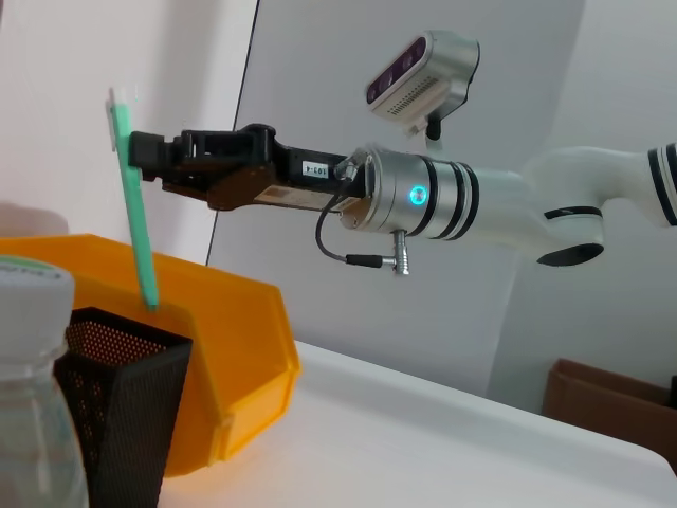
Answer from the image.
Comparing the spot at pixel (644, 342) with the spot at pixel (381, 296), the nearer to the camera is the spot at pixel (381, 296).
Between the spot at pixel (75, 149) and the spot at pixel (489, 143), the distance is 0.488 m.
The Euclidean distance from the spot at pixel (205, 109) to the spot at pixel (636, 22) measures 2.280 m.
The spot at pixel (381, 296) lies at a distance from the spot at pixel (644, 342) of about 2.291 m.
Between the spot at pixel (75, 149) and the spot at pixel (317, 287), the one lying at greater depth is the spot at pixel (317, 287).
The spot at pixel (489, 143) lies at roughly 0.814 m from the camera.
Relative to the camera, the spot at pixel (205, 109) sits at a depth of 0.791 m.
